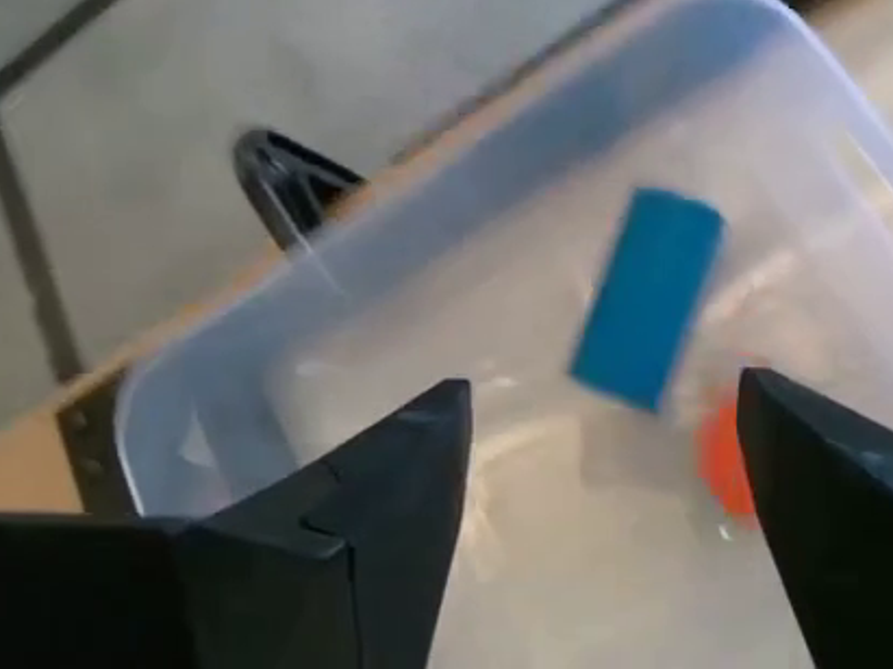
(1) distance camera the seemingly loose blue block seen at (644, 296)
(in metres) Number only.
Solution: 0.213
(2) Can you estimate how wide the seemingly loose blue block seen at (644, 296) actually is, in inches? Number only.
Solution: 1.2
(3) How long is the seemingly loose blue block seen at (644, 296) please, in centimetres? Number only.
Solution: 6.4
